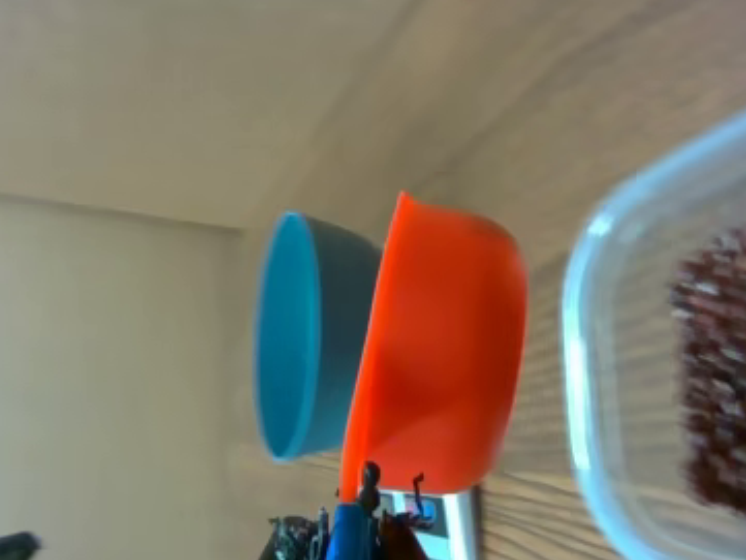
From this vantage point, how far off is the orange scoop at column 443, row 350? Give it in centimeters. 12.1 cm
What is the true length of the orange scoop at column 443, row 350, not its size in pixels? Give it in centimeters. 5.2 cm
